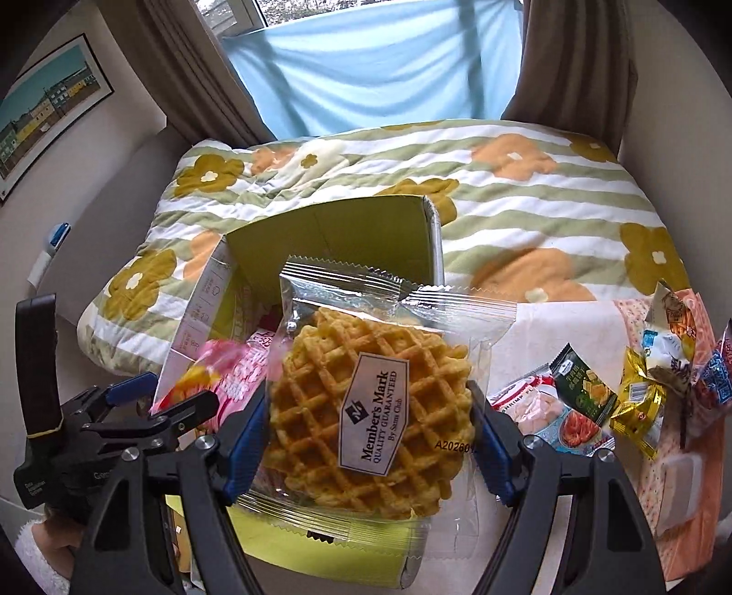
- deeper object, the point at (268, 133) vs the point at (412, 357): the point at (268, 133)
- dist the point at (204, 365) to the point at (412, 357): 185 mm
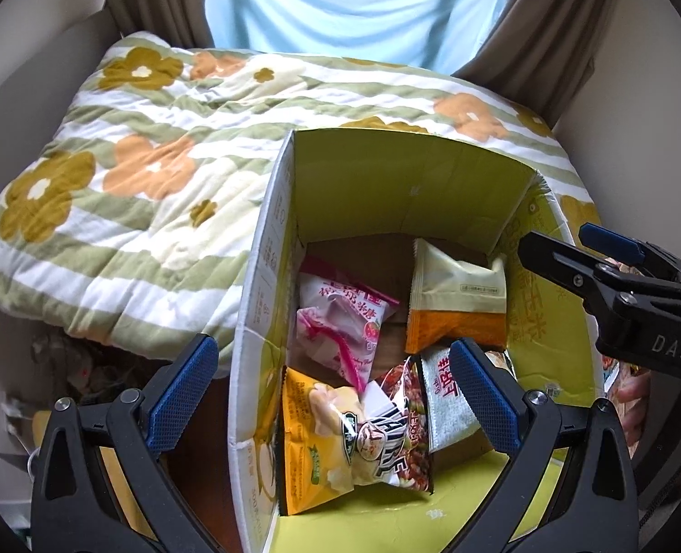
- deeper object, the point at (245, 480) vs the point at (527, 290): the point at (527, 290)
- dist the point at (477, 54) to the point at (432, 61): 275 mm
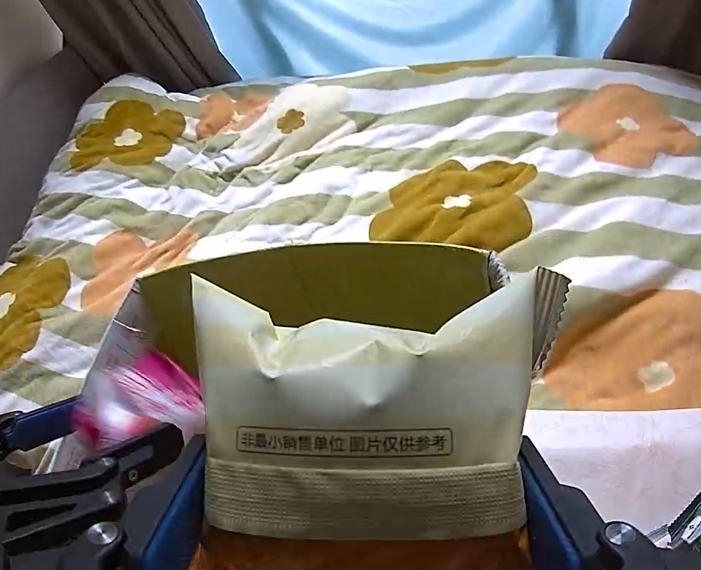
- deeper object, the point at (454, 480) vs the point at (584, 251): the point at (584, 251)
- dist the point at (97, 502) to the point at (278, 229): 687 mm
